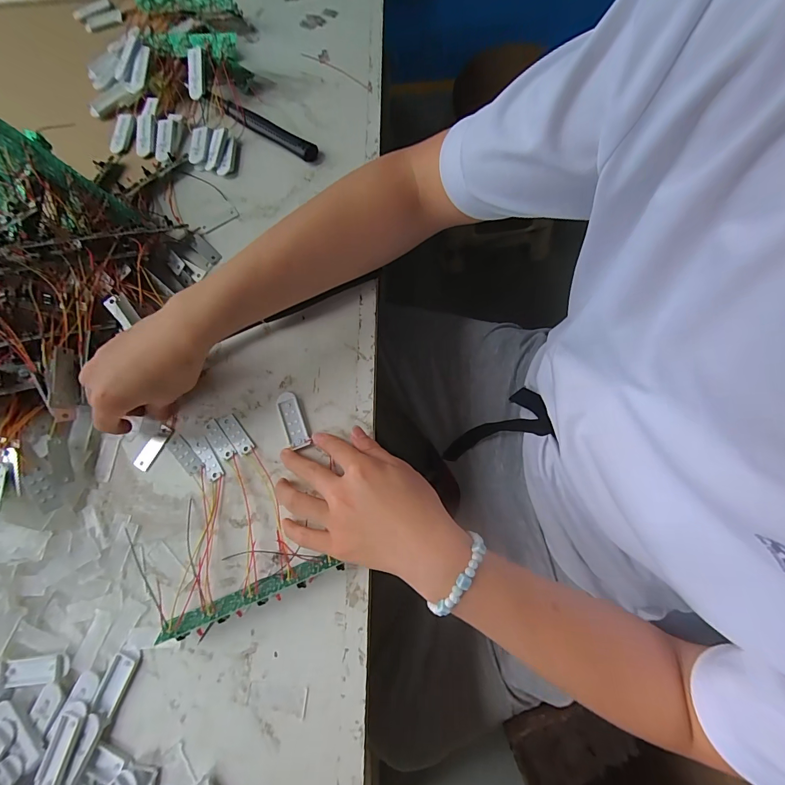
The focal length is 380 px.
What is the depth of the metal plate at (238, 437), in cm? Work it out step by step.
Opposite edges: (224, 416), (248, 454)
Real span parallel to the image plane ≈ 4.4 cm
Apparent span = √((248 − 224)² + (454 − 416)²) = 45 px
Distance from the camera = focal length × real span / apparent span = 380 × 4.4 / 45 = 37.2 cm
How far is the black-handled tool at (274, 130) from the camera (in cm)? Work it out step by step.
Opposite edges: (222, 106), (318, 157)
Real span parallel to the image plane ≈ 13.5 cm
Apparent span = √((318 − 222)² + (157 − 106)²) = 109 px
Distance from the camera = focal length × real span / apparent span = 380 × 13.5 / 109 = 47.1 cm
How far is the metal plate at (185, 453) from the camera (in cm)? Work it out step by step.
Opposite edges: (171, 436), (200, 472)
Real span parallel to the image plane ≈ 4.5 cm
Apparent span = √((200 − 171)² + (472 − 436)²) = 46 px
Distance from the camera = focal length × real span / apparent span = 380 × 4.5 / 46 = 37.2 cm
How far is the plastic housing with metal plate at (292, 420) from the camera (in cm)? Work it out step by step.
Opposite edges: (284, 391), (302, 449)
Real span parallel to the image plane ≈ 5.9 cm
Apparent span = √((302 − 284)² + (449 − 391)²) = 61 px
Distance from the camera = focal length × real span / apparent span = 380 × 5.9 / 61 = 36.8 cm
